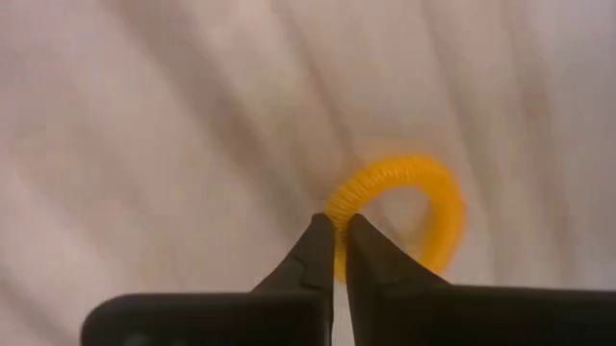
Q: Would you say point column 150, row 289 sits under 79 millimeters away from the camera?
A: no
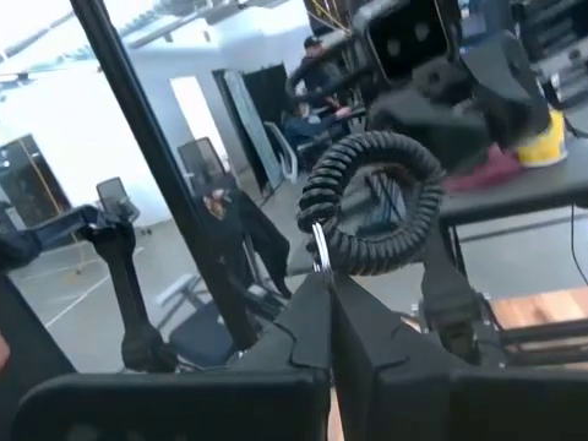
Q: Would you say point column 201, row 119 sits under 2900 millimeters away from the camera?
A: no
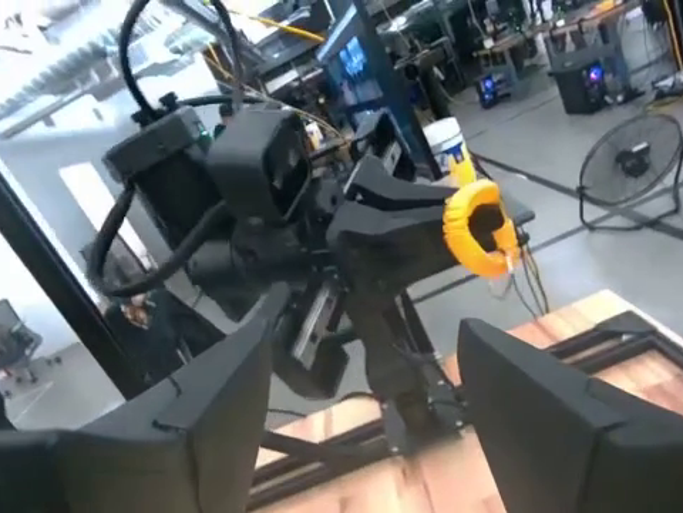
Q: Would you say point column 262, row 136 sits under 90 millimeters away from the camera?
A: no
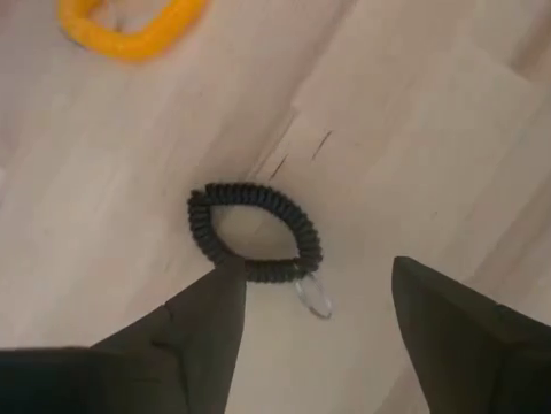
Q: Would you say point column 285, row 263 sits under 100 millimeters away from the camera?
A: no
